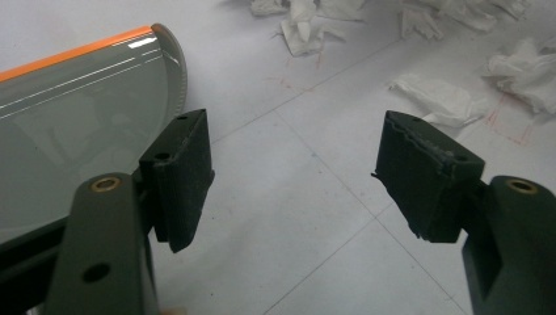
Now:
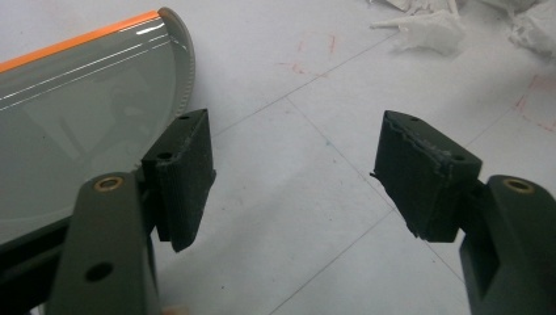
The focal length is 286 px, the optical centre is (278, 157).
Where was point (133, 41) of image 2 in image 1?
[125, 55]
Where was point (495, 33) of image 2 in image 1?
[469, 52]
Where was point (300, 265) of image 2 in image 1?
[287, 272]
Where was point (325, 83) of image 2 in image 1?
[312, 97]
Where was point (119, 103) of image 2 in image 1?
[112, 115]
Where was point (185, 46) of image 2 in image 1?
[177, 61]
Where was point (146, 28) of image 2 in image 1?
[139, 42]
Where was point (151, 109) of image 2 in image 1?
[143, 121]
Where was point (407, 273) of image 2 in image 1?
[388, 278]
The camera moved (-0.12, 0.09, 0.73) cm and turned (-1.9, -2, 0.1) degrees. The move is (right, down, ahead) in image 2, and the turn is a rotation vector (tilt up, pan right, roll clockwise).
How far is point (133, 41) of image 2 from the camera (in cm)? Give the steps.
In image 1: (125, 55)
Lens distortion: small
Corrected for the turn = (125, 55) rotated by (1.9, 2, -0.1) degrees = (136, 46)
Parallax in y = 46 − 41 = 5 px, too small to triangulate
Depth by eye ≈ 19.7 cm
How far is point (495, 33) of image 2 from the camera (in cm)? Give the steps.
In image 1: (469, 52)
Lens distortion: small
Corrected for the turn = (469, 52) rotated by (1.9, 2, -0.1) degrees = (486, 38)
Parallax in x = 486 − 495 = -9 px, too small to triangulate
Depth by eye ≈ 21.8 cm
